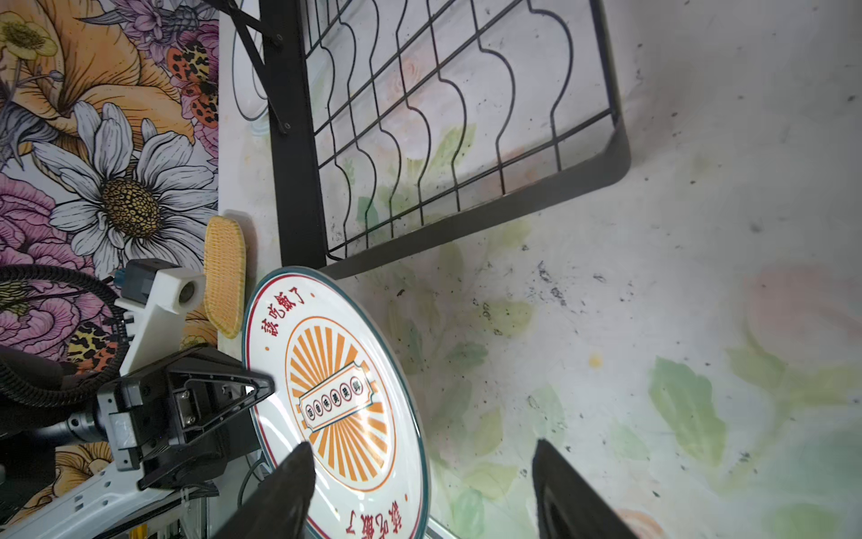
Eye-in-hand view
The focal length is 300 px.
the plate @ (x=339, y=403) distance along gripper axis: 9.0 centimetres.
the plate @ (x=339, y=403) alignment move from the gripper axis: 5.4 centimetres to the left, then 7.2 centimetres down.
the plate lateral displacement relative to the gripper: 5.4 centimetres to the left.
